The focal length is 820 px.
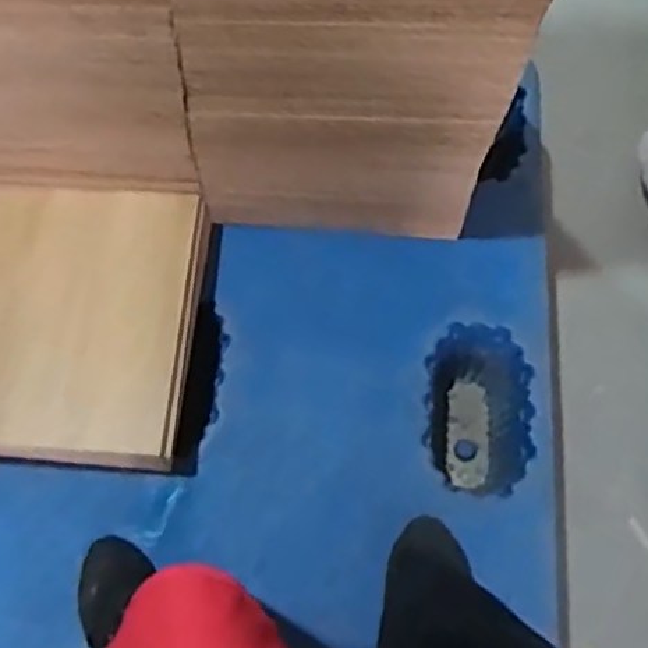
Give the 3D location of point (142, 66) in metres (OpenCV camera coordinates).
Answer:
(-0.197, -0.281, 0.859)

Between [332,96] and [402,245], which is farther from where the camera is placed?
[402,245]

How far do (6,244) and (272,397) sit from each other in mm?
416

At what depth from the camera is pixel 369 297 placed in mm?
1164

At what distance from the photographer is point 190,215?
1.102m

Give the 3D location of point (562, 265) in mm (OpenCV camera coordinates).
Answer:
(383, -96, 1342)

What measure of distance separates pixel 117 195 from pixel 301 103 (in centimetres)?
34.7

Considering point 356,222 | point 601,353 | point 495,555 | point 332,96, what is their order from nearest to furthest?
point 332,96, point 495,555, point 356,222, point 601,353

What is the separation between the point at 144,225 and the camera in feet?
3.606

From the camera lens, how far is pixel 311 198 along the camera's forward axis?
44.22 inches

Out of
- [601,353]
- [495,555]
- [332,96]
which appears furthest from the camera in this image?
[601,353]

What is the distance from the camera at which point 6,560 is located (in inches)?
39.60

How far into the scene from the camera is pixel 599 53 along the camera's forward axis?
1475 mm

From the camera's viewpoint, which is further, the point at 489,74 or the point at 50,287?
the point at 50,287

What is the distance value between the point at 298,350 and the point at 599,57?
819 mm

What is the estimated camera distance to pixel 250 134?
3.190 ft

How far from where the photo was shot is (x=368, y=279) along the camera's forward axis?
1.176m

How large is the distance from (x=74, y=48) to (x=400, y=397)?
596mm

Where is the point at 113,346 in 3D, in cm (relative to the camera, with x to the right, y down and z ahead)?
(-26.6, 2.8, 102.2)

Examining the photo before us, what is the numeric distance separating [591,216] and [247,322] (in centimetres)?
74.9

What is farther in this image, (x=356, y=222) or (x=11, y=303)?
(x=356, y=222)

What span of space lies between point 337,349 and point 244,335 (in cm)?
13.2

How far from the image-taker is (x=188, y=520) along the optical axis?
1028 mm
